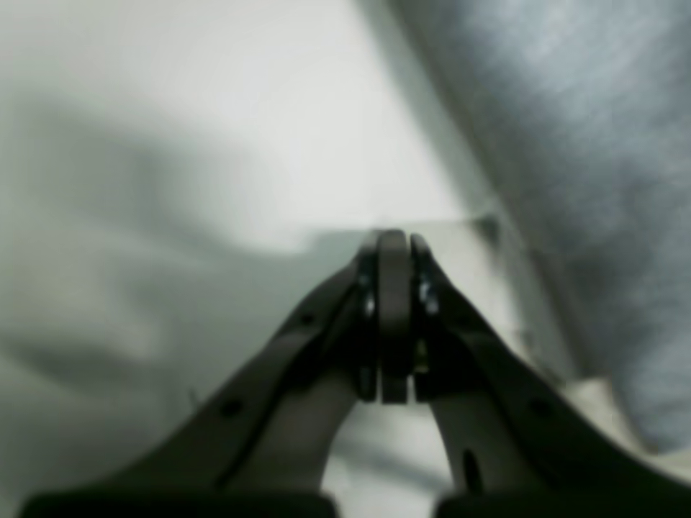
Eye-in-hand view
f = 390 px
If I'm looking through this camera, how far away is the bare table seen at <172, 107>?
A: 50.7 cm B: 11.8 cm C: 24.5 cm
B

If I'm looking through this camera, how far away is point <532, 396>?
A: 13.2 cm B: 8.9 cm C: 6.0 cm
C

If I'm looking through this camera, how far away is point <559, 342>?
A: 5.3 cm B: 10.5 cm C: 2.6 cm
B

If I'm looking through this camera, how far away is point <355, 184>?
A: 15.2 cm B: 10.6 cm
B

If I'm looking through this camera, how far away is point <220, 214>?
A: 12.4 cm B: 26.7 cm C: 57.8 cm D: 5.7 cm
A

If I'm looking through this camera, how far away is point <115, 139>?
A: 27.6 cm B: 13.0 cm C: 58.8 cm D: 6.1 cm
B

